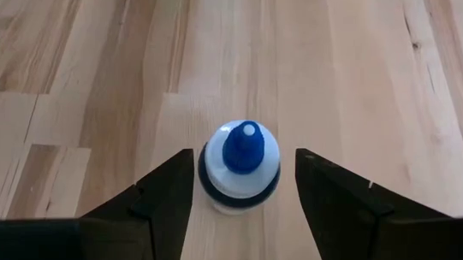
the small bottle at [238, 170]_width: 33 mm.
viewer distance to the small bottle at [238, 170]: 94 mm.
